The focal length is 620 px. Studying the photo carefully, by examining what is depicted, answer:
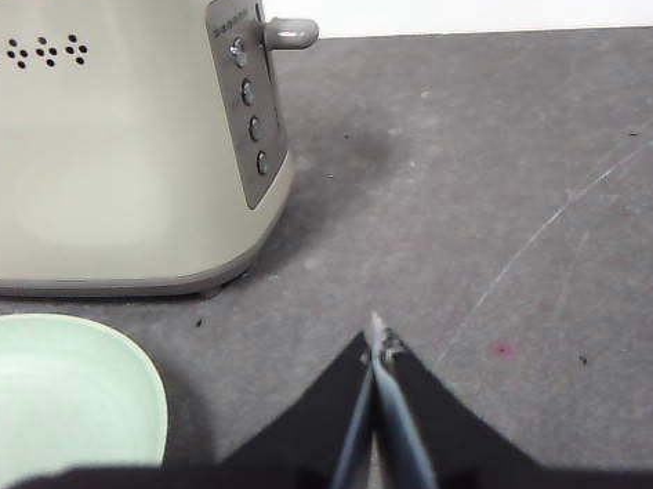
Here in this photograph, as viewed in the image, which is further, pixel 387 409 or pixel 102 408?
pixel 102 408

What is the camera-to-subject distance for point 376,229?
1.312ft

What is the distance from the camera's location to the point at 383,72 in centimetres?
64.8

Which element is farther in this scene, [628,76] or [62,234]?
[628,76]

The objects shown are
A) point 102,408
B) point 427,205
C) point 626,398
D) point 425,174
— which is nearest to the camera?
point 626,398

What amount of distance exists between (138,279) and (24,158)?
0.270 feet

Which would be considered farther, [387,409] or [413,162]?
[413,162]

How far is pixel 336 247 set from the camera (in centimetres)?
38.9

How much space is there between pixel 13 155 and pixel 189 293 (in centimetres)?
11.1

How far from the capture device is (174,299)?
36.5 centimetres

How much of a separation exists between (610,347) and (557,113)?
282 millimetres

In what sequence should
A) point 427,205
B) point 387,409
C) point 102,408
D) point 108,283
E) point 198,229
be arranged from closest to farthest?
1. point 387,409
2. point 102,408
3. point 198,229
4. point 108,283
5. point 427,205

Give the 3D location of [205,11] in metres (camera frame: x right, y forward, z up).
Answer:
(-0.056, 0.289, 0.107)

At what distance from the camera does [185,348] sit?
0.329 m

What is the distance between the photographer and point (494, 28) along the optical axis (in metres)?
0.718

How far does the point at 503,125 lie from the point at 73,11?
349 millimetres

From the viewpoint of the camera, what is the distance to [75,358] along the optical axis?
32.1 cm

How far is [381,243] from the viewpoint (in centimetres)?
38.5

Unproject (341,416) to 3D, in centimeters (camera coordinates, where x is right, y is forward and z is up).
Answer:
(0.2, 9.3, -2.5)

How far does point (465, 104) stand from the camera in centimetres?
55.3

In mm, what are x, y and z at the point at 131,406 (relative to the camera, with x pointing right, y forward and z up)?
(-86, 287, -72)

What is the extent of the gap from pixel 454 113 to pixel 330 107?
0.391 ft

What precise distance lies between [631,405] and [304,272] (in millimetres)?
188
